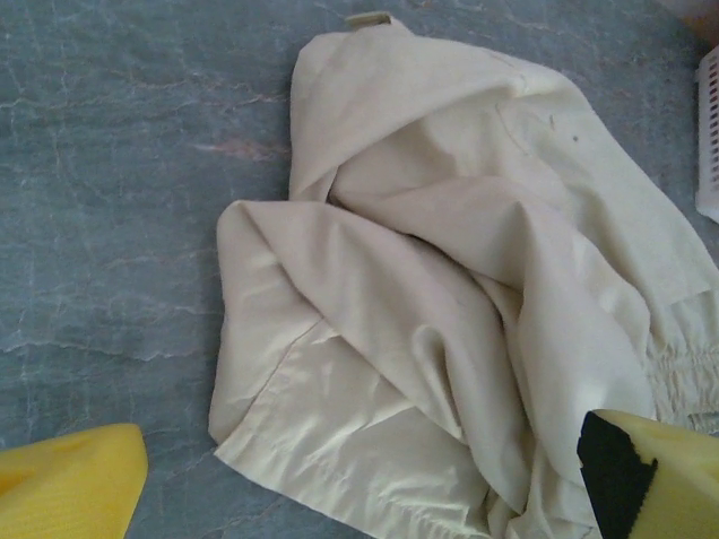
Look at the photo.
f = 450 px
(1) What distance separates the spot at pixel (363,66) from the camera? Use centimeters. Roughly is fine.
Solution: 22
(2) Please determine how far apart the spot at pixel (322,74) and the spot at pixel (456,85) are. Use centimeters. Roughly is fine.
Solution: 7
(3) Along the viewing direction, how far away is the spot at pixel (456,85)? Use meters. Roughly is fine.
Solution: 0.22
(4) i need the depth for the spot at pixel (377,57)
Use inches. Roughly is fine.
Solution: 9
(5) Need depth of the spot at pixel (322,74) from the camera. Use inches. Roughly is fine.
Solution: 9
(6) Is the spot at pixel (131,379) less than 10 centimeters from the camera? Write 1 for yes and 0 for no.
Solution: 0
